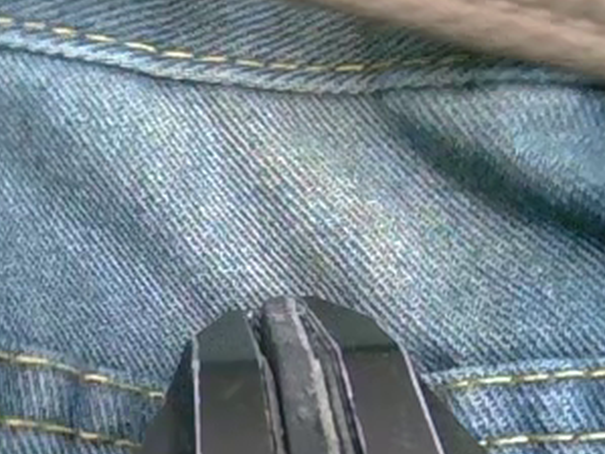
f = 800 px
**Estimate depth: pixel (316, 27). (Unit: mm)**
107 millimeters

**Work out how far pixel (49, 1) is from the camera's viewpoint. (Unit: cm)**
10 centimeters

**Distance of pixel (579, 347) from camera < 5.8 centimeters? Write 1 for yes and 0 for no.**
0

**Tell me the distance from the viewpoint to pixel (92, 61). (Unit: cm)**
10 centimeters

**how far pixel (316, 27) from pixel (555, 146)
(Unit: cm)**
3 centimeters

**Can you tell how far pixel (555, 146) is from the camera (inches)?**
4 inches

